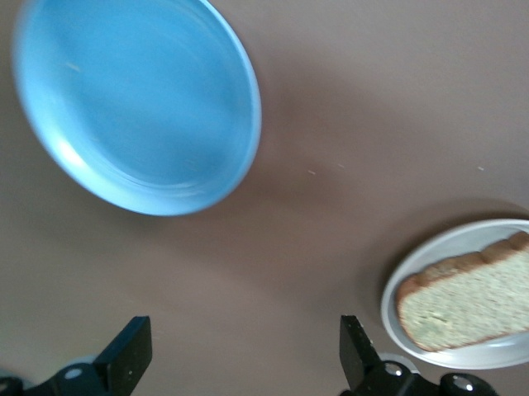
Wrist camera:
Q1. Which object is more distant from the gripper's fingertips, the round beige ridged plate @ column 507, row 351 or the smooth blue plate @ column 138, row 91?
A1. round beige ridged plate

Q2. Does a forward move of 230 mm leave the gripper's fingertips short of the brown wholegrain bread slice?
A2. no

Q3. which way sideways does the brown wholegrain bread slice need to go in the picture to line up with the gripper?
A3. left

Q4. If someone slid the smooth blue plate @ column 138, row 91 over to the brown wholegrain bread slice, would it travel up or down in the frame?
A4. down

